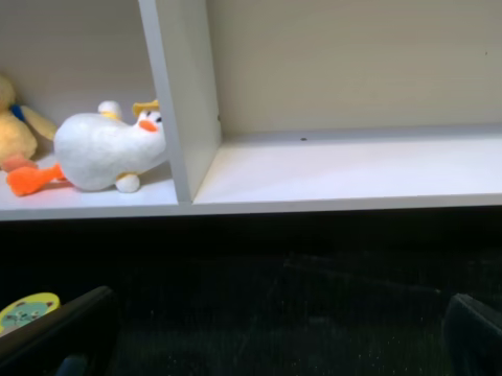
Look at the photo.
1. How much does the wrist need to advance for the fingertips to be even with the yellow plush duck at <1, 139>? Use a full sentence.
Only counting the approach direction, the yellow plush duck at <1, 139> is forward of the fingertip plane by 28.6 centimeters.
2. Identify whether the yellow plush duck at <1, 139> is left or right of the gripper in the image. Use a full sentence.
To grasp the yellow plush duck at <1, 139>, the jaws have to slide left.
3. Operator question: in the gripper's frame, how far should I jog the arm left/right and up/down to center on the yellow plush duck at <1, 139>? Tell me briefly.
Shift 32.1 centimeters to the left and 5.6 centimeters down.
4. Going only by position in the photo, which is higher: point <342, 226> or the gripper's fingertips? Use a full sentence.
In the photo, point <342, 226> appears higher than the gripper's fingertips.
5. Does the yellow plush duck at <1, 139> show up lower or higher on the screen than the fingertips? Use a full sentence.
The yellow plush duck at <1, 139> is higher in the 2D image.
